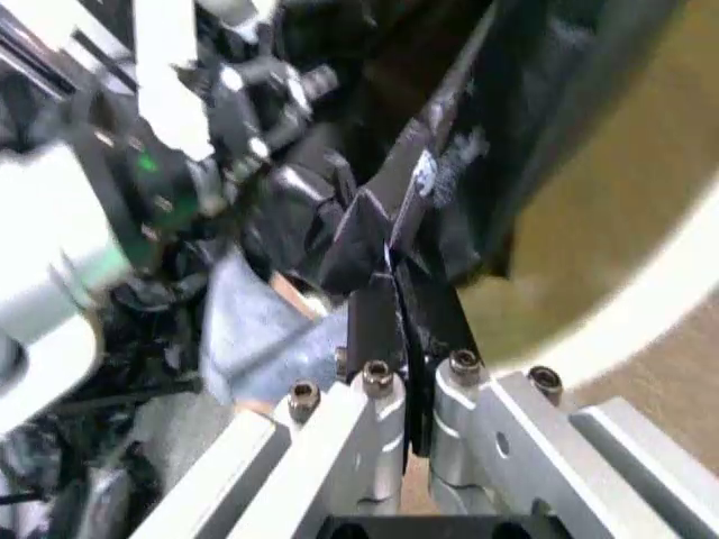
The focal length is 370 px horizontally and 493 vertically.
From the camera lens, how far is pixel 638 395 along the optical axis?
0.367m

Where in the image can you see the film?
[388,241]

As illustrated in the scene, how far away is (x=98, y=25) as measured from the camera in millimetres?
878

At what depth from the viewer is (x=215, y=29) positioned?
44.51 inches
